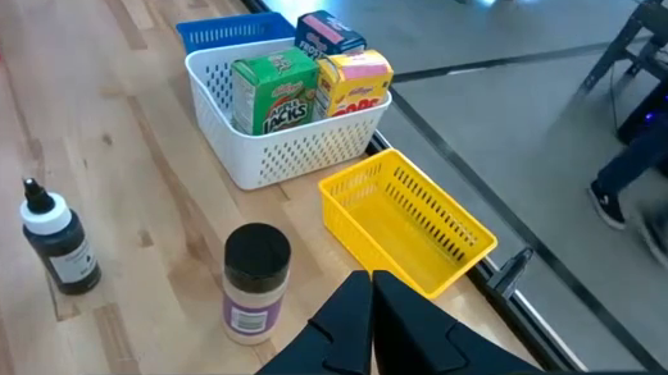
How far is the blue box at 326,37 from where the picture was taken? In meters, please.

0.435 m

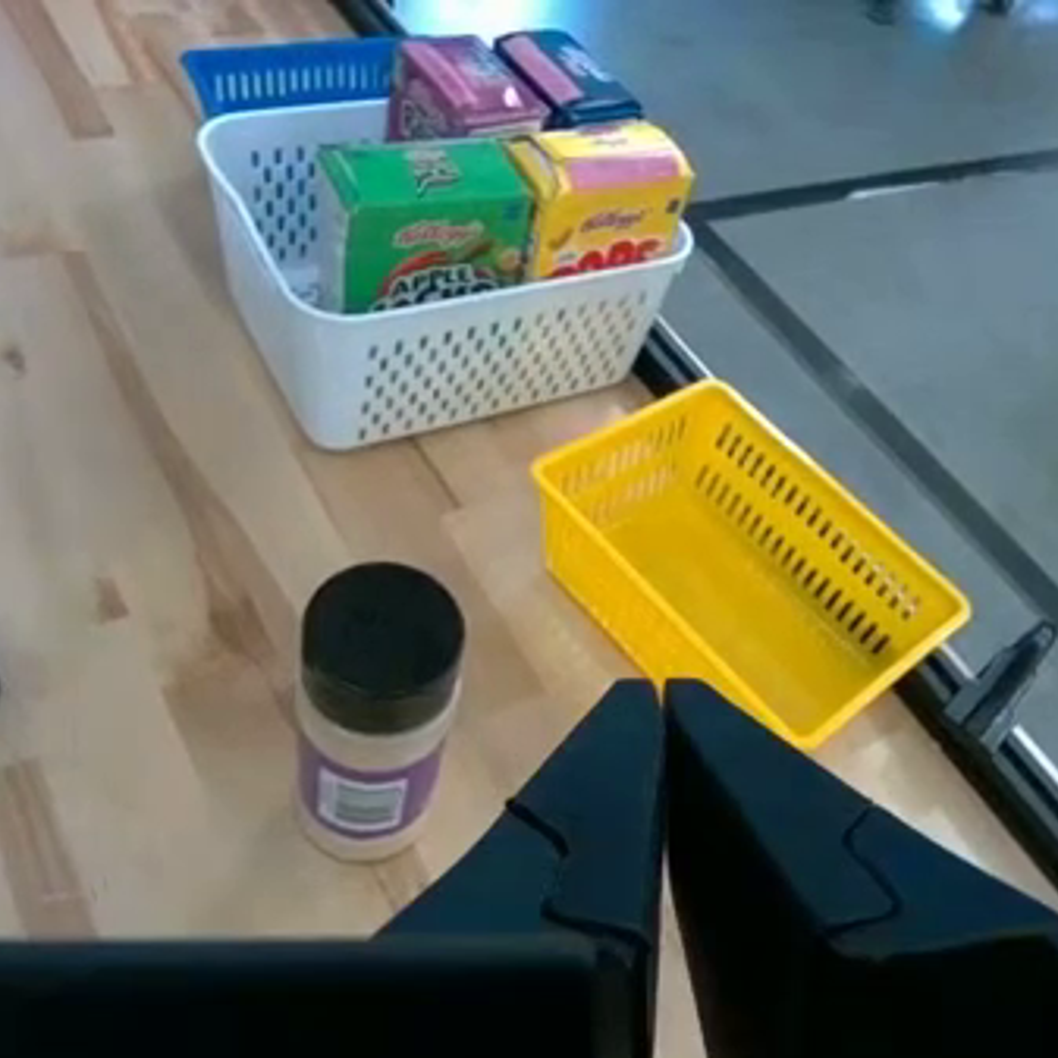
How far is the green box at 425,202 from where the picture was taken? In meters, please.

0.376 m

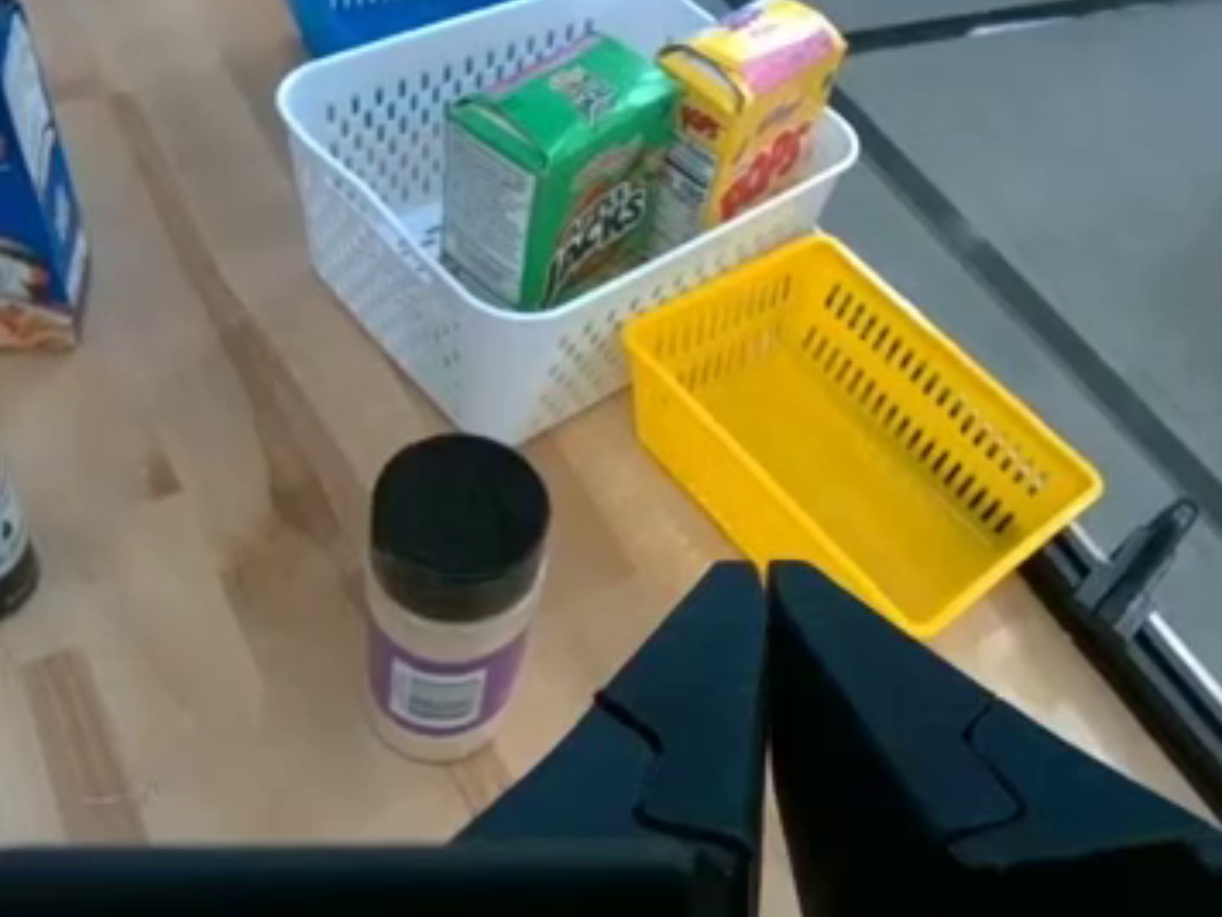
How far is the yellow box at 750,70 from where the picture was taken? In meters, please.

0.384 m

